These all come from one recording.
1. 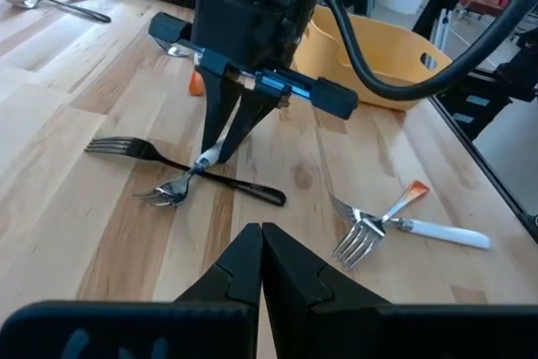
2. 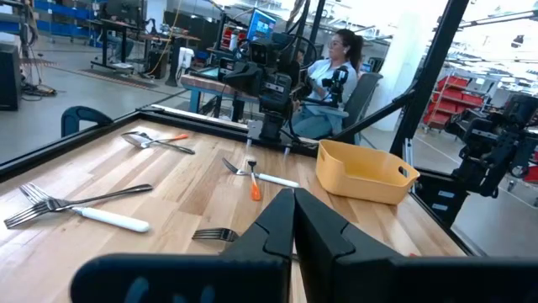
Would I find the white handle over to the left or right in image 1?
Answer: Right.
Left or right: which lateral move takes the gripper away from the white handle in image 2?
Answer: Right.
